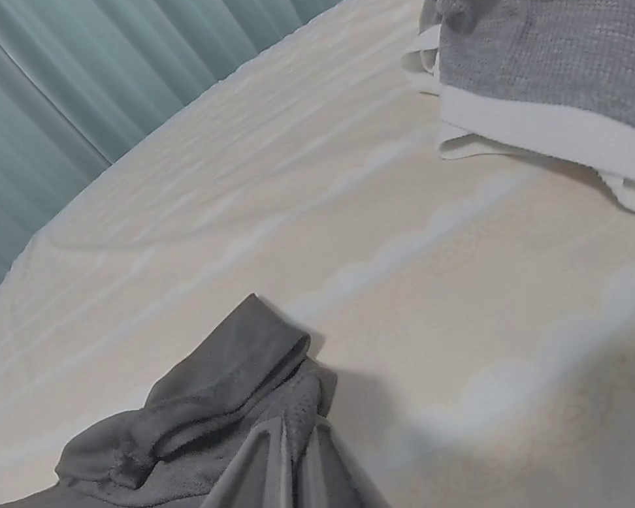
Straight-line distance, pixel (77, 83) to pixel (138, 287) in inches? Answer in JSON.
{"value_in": 51.2}

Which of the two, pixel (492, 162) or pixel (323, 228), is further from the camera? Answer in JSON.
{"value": "pixel (323, 228)"}

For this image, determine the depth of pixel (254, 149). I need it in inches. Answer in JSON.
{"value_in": 13.3}

